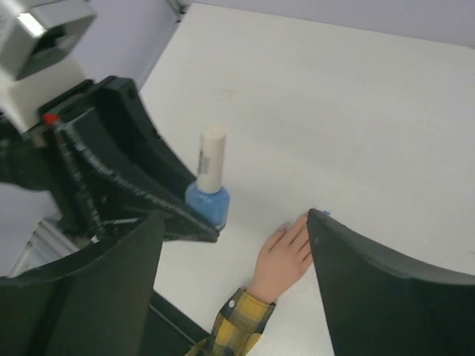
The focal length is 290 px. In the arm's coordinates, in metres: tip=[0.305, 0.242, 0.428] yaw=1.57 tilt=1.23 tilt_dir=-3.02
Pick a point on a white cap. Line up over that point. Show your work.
White cap: at (213, 135)
Where the gripper would land: (313, 260)
Gap right in the image ≈ -0.013 m
Gap up in the image ≈ 0.046 m
Image right, in the arm's axes = (cos(yaw), sin(yaw)) = (cos(1.57), sin(1.57)) = (0.001, 1.000)
Image up, in the arm's axes = (-sin(yaw), cos(yaw)) = (-1.000, 0.001)
Move = gap right × image right + gap up × image up = -0.013 × (0.001, 1.000) + 0.046 × (-1.000, 0.001) = (-0.046, -0.013) m
Target = tip + move = (0.305, 0.242) + (-0.046, -0.013) = (0.259, 0.229) m
Distance to move = √((-0.046)² + (-0.013)²) = 0.048 m
Lined up already (within 0.02 m)? 0.048 ≥ 0.02, so no
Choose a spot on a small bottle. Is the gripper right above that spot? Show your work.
Small bottle: at (206, 196)
Where the gripper would land: (313, 260)
Gap right in the image ≈ -0.032 m
Gap up in the image ≈ 0.021 m
Image right, in the arm's axes = (cos(yaw), sin(yaw)) = (cos(1.57), sin(1.57)) = (0.001, 1.000)
Image up, in the arm's axes = (-sin(yaw), cos(yaw)) = (-1.000, 0.001)
Move = gap right × image right + gap up × image up = -0.032 × (0.001, 1.000) + 0.021 × (-1.000, 0.001) = (-0.021, -0.032) m
Target = tip + move = (0.305, 0.242) + (-0.021, -0.032) = (0.284, 0.210) m
Distance to move = √((-0.021)² + (-0.032)²) = 0.038 m
Lined up (within 0.02 m)? 0.038 ≥ 0.02, so no
